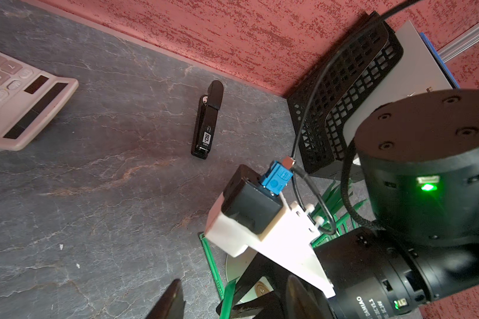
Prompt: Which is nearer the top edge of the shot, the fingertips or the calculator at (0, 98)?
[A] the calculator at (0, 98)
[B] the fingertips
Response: [A] the calculator at (0, 98)

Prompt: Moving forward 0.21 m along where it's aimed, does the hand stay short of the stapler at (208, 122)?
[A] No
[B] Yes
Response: [B] Yes

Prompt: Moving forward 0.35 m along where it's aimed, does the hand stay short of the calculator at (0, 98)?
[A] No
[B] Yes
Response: [A] No

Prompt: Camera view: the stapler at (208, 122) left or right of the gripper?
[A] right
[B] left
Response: [B] left

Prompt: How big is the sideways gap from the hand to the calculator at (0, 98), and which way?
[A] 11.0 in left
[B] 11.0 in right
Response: [A] 11.0 in left

